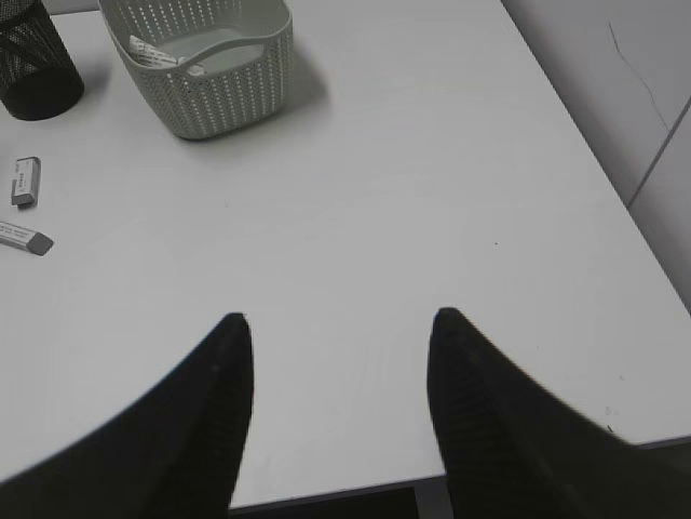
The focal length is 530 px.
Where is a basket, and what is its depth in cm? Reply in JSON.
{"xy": [235, 27], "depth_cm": 60.3}
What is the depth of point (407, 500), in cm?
32.3
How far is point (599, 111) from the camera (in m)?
0.47
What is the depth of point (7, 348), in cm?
37.8
